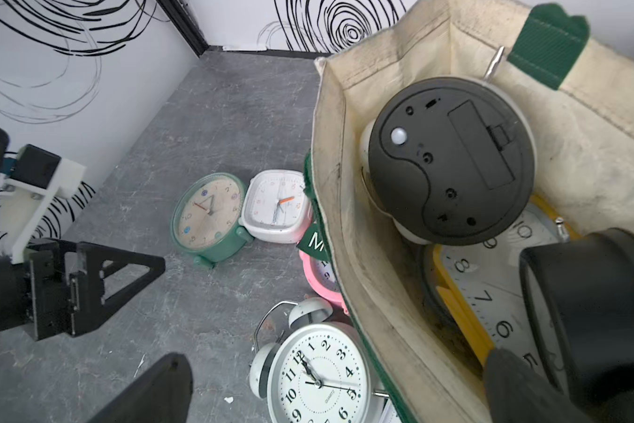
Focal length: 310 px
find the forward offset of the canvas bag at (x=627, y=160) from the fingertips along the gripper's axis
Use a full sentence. In the pointing direction, the distance still to close between the jaws and the canvas bag at (x=627, y=160) is 105 mm.
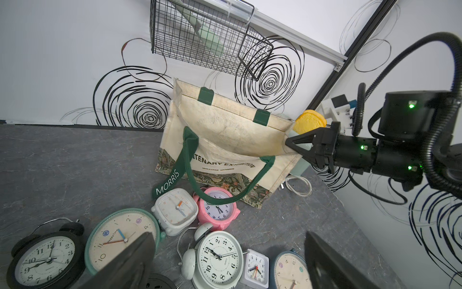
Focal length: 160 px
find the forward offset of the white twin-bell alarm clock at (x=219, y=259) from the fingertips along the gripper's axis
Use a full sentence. In the pointing direction, the distance still to close between the jaws and the white twin-bell alarm clock at (x=219, y=259) is 144 mm.
